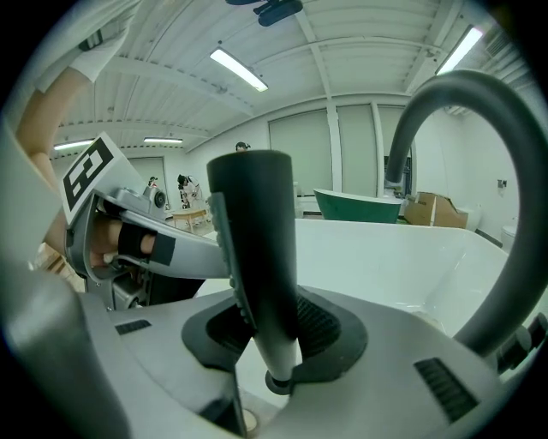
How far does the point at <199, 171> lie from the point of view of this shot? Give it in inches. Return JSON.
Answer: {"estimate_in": 178.9}
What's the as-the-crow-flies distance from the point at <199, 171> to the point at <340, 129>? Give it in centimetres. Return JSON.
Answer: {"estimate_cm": 502.1}
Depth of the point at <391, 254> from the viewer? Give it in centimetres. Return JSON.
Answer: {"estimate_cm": 53.8}
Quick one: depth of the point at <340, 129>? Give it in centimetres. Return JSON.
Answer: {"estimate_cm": 241.1}
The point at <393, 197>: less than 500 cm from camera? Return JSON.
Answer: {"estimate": true}
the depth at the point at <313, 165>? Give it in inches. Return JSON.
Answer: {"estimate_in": 115.1}
